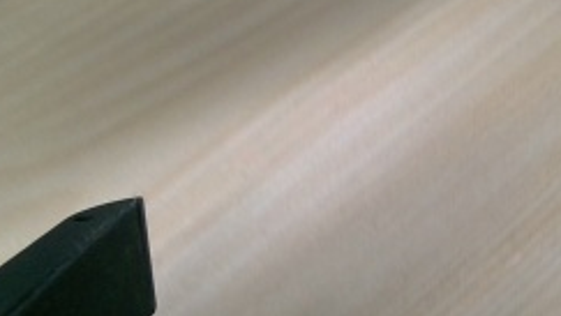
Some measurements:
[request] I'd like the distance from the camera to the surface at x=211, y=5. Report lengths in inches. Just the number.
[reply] 7.2
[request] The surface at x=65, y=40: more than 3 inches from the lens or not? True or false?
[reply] true
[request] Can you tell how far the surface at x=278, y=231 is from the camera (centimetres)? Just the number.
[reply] 13.4
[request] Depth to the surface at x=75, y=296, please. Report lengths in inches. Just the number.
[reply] 2.7
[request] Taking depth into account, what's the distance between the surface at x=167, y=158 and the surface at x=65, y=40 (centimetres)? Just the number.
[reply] 6.3
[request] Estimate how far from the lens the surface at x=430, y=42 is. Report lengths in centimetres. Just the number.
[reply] 16.0
